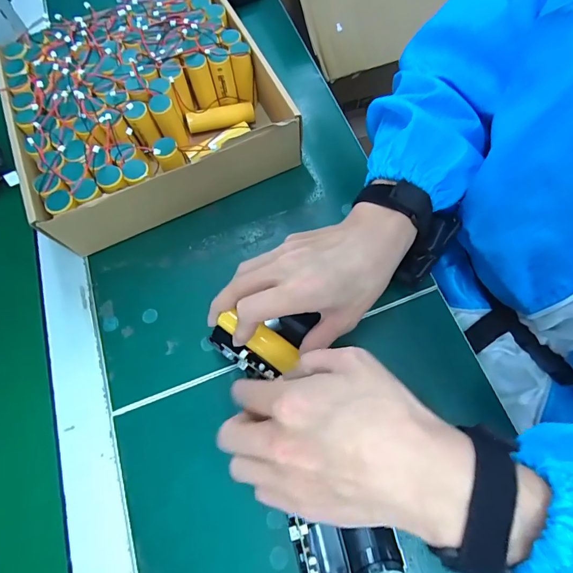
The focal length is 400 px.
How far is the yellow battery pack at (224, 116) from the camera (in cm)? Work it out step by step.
Opposite edges: (186, 124), (254, 111)
Actual size: about 7.4 cm
Size in the image = sqrt((254 - 186)^2 + (124 - 111)^2) = 69 px
Distance = focal length * actual size / size in the image = 400 * 7.4 / 69 = 42.9 cm
